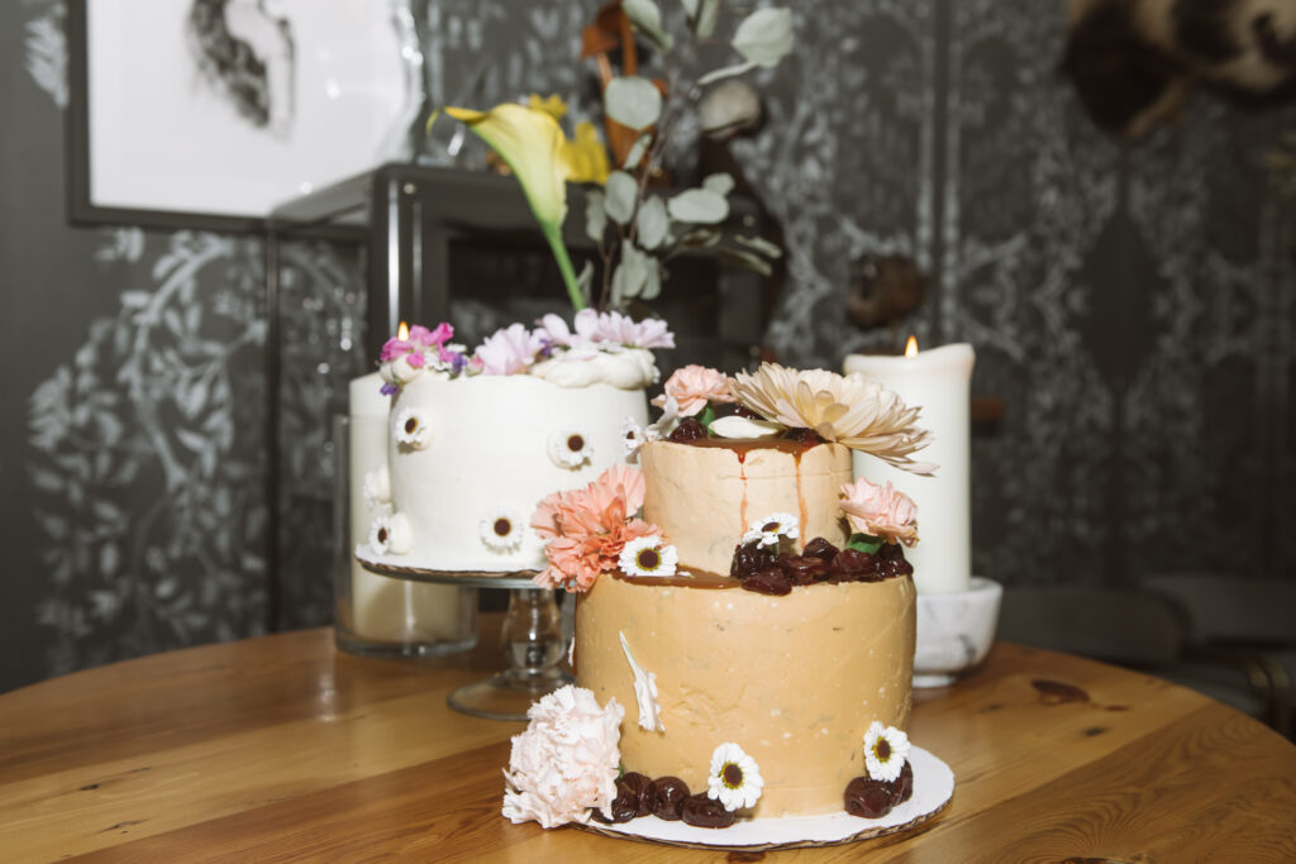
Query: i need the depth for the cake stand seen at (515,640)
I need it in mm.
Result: Roughly 1213 mm.
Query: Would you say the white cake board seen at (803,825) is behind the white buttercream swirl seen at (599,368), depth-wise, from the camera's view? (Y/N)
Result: N
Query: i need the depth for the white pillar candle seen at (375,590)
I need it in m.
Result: It's 1.304 m away.
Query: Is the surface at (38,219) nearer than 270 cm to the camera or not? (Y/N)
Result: Y
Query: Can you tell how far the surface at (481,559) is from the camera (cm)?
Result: Around 109.5 cm.
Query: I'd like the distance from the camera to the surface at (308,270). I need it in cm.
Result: 172.0 cm or so.
